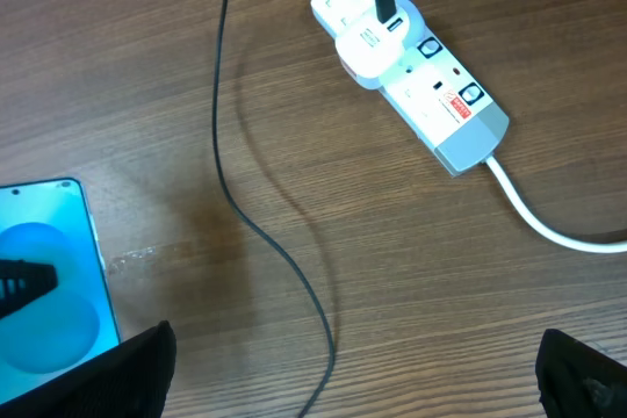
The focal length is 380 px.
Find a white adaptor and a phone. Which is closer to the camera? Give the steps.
White adaptor: at (397, 58), depth ≈ 29.9 cm
Phone: at (51, 336), depth ≈ 23.7 cm
Depths: 23.7 < 29.9
Closer: phone
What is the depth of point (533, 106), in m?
0.336
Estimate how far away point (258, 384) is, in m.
0.343
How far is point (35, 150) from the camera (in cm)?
38.1
